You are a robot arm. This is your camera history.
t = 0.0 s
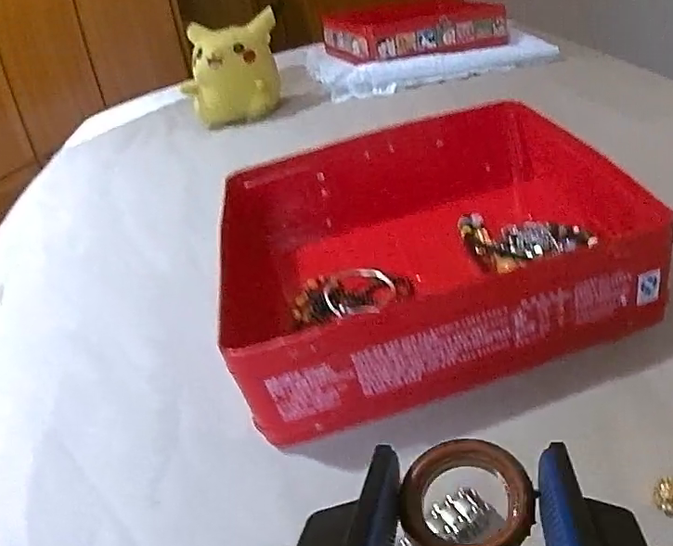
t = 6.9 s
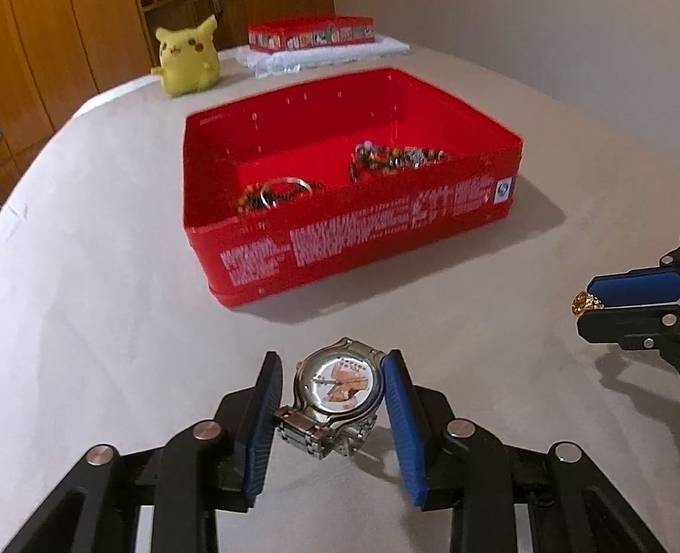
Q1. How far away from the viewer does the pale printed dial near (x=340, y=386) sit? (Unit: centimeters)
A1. ~11.4 centimetres

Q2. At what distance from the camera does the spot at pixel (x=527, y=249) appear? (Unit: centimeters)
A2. ~25.1 centimetres

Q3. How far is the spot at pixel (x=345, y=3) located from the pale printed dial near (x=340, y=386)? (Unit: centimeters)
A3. ~274.9 centimetres

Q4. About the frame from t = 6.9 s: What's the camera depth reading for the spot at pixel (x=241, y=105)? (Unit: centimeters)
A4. ~35.7 centimetres

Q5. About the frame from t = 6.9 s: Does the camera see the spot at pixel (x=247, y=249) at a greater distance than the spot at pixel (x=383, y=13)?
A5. no

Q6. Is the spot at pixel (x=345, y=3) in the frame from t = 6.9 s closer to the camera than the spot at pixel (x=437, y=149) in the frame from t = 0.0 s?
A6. no

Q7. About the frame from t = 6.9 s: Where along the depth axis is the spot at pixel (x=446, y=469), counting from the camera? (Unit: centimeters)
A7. ~7.1 centimetres

